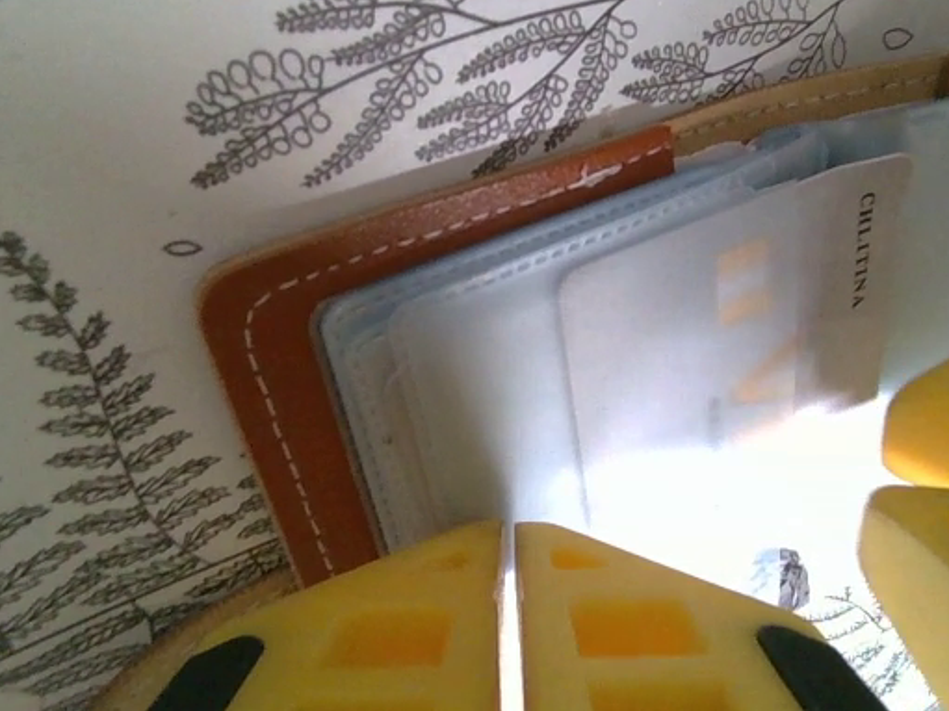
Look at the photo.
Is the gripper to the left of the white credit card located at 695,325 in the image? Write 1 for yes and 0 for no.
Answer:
1
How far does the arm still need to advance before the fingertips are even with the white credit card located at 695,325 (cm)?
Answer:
1.3
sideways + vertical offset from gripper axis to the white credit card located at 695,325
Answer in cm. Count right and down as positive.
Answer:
[2.4, -2.6]
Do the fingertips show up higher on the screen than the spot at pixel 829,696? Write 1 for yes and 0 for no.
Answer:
1
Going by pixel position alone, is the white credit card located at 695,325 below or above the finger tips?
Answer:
above
